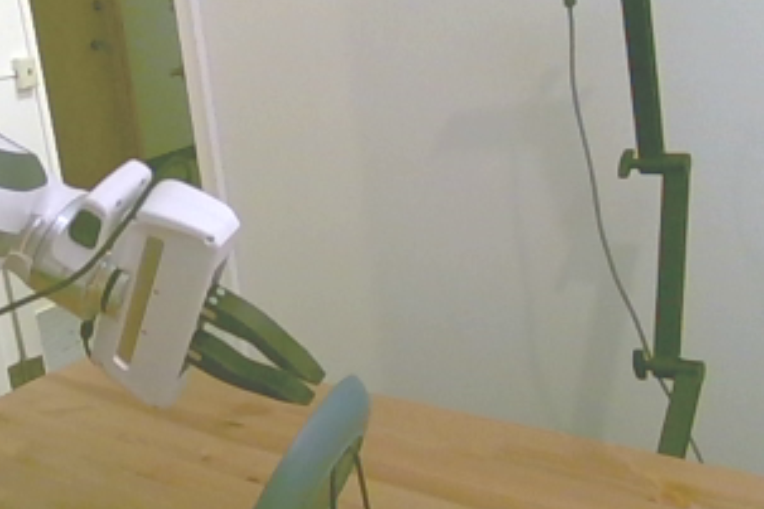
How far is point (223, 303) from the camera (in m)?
0.72
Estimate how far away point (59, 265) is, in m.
0.72
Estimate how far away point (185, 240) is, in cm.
68.5
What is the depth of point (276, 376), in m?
0.73
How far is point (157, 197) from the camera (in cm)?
68.8
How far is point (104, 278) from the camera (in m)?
0.73
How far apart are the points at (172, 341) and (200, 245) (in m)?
0.10
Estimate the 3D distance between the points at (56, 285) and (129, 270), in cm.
5.6
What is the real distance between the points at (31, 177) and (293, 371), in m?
0.23
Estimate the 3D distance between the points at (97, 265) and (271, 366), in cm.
14.7
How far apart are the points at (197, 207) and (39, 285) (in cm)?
14.7
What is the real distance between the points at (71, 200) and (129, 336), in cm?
11.6
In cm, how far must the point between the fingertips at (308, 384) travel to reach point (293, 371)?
2.2
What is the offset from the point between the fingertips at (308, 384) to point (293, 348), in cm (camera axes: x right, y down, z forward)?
-1.1, -2.6, -0.1
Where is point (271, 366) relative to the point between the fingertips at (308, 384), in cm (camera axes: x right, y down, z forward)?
-2.8, -1.4, -0.7
